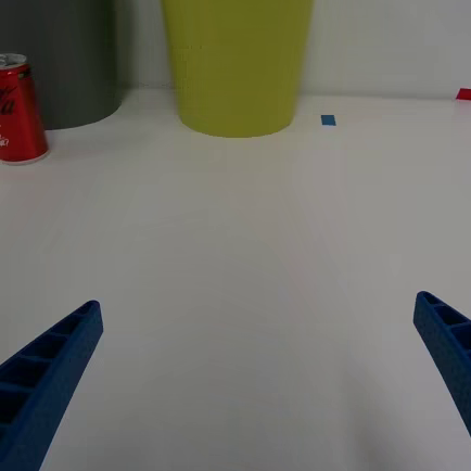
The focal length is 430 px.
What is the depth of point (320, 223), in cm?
37.9
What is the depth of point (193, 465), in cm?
20.4
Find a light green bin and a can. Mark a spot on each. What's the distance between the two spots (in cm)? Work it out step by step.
Light green bin: at (237, 27), depth ~ 44.9 cm
Can: at (18, 123), depth ~ 42.6 cm
Gap in the image plane ~ 24.2 cm
Depth gap = 44.9 - 42.6 = 2.3 cm
Distance = sqrt(gap in the image plane**2 + depth gap**2) = sqrt(24.2**2 + 2.3**2) = 24.3 cm
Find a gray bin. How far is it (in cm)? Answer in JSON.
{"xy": [61, 23], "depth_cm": 47.0}
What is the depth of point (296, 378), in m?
0.25
